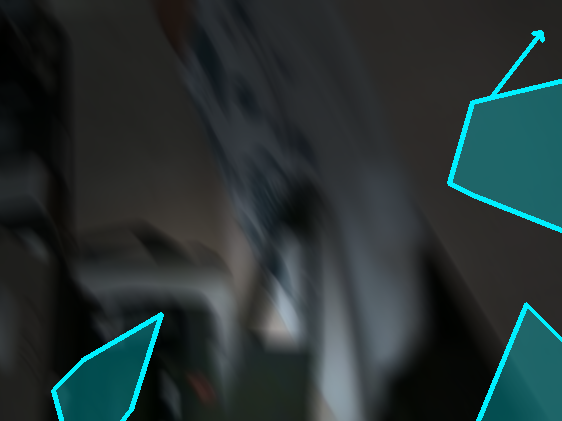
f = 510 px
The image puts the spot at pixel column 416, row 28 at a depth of 1.0 feet.
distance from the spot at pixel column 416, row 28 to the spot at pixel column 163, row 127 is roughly 3.7 feet
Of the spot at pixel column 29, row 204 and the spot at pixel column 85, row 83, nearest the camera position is the spot at pixel column 29, row 204.
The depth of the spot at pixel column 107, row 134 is 4.6 feet.
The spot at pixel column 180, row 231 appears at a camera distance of 4.0 feet.
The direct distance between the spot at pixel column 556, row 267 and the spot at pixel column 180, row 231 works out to 3.4 feet.
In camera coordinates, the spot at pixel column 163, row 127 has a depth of 4.5 feet.
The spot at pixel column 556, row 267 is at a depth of 0.8 feet.
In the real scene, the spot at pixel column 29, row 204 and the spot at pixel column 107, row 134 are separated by 3.1 feet, point to point.
